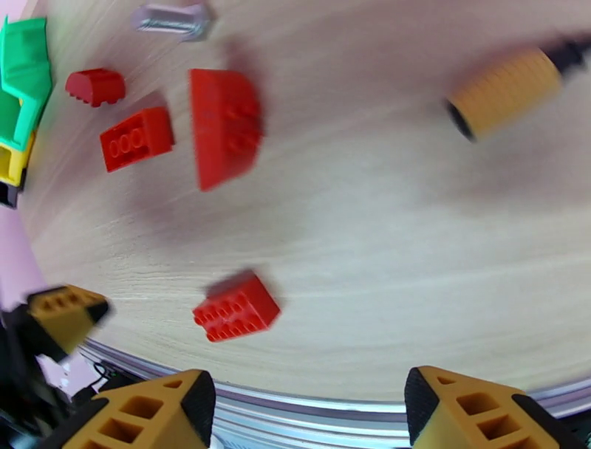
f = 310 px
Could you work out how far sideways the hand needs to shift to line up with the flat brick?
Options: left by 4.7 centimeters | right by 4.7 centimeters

left by 4.7 centimeters

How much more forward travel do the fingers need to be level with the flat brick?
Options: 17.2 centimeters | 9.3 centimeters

9.3 centimeters

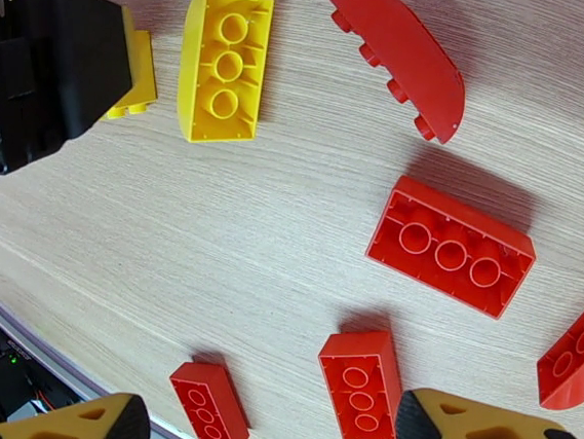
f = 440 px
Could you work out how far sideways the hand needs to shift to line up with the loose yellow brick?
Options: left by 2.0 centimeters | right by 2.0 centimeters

left by 2.0 centimeters

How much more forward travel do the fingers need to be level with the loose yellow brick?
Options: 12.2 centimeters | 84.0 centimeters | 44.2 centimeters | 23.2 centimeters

12.2 centimeters

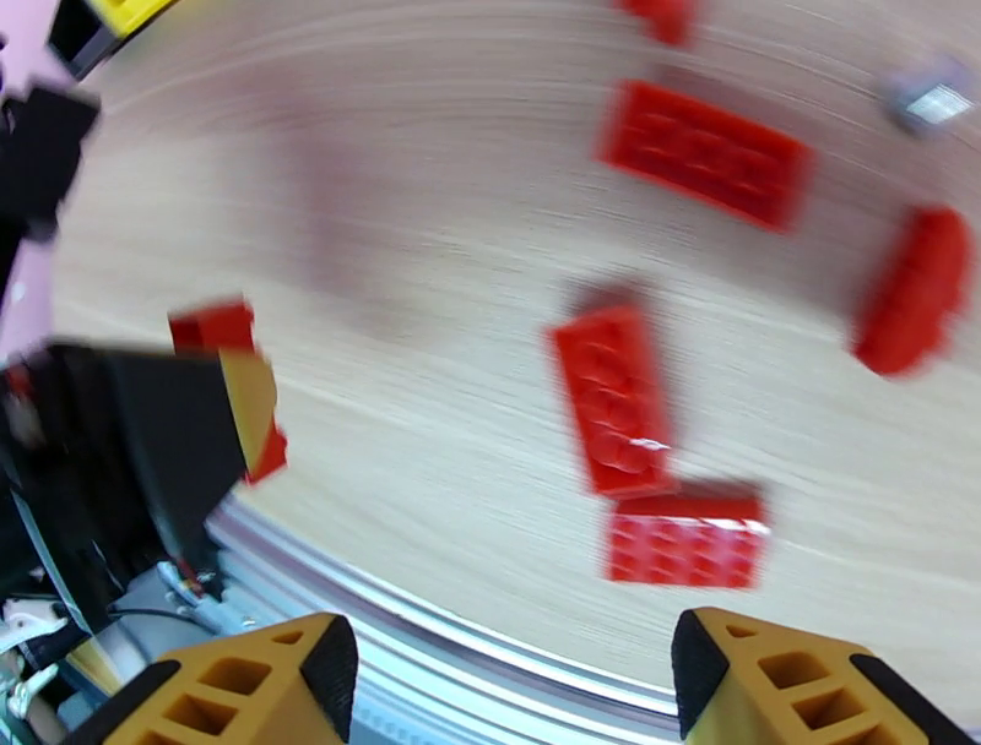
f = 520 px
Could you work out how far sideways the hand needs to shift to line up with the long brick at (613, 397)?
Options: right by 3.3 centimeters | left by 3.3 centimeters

right by 3.3 centimeters

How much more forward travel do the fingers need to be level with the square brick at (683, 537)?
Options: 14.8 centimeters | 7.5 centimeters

7.5 centimeters

